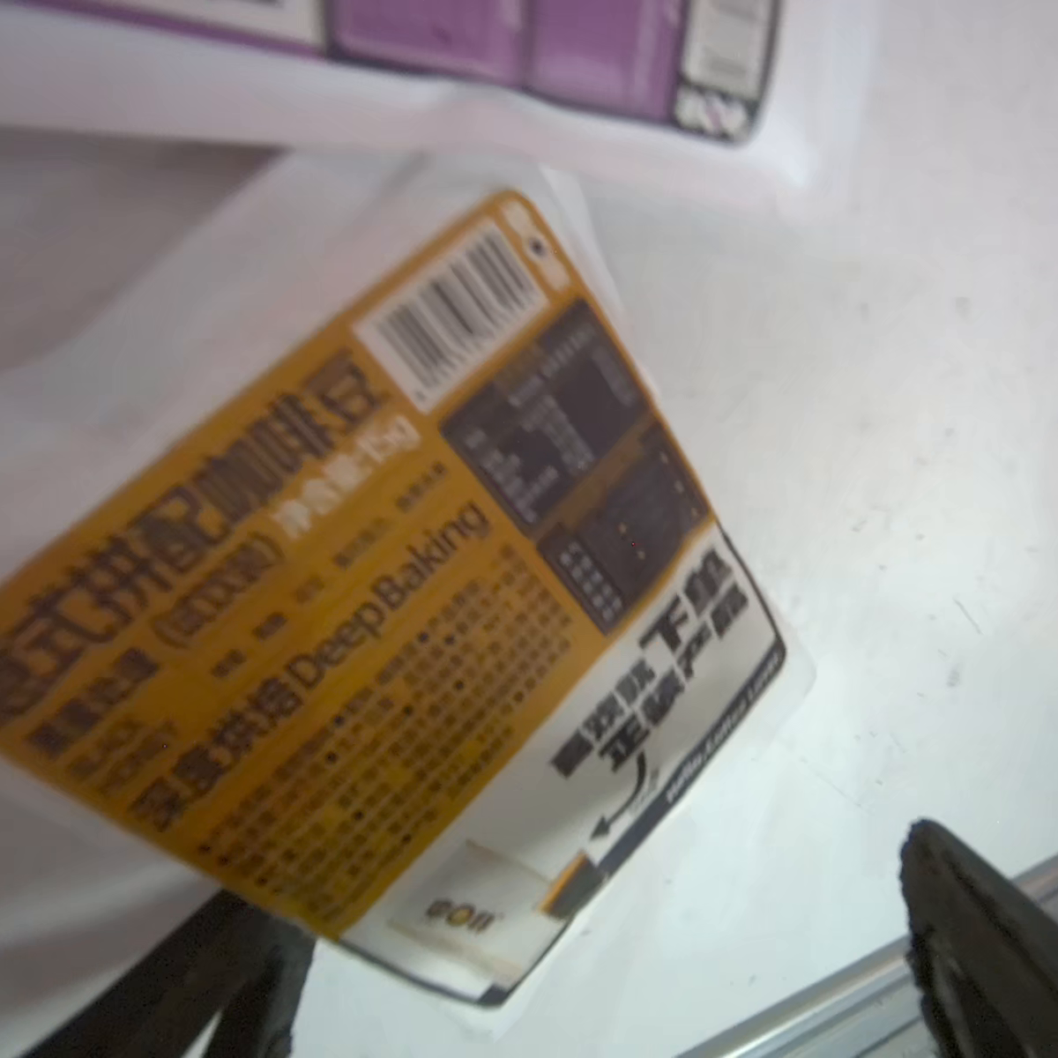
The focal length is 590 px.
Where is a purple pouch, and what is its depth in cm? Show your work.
Pixel: (457, 38)
Opposite edges: (331, 42), (519, 42)
Apparent size = 519 − 331 = 188 px
Actual size ≈ 1.9 cm
Depth = focal length × actual size / apparent size = 590 × 1.9 / 188 = 6.0 cm
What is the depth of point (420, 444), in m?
0.076
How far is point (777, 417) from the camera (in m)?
0.109
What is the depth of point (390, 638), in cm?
8.2
